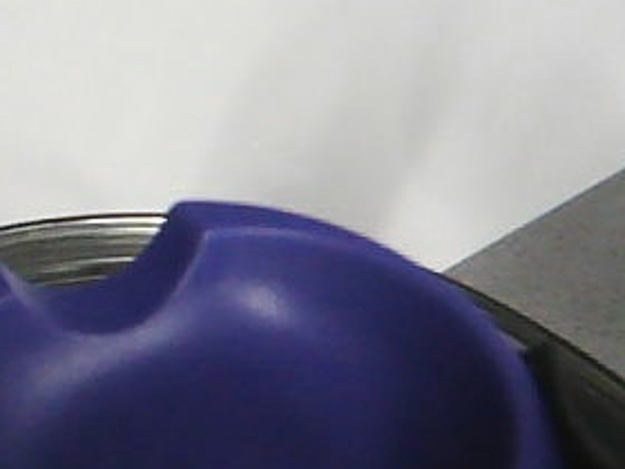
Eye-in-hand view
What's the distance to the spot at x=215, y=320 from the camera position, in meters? Roughly 0.113 meters
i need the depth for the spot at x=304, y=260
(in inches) Roughly 4.7 inches
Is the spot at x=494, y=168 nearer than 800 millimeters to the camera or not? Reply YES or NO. YES
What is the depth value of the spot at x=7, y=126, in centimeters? Roughly 33.7 centimeters
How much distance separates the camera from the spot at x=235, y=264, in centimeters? Roughly 11.6 centimeters
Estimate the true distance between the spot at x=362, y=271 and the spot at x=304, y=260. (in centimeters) Roughly 0.6 centimeters
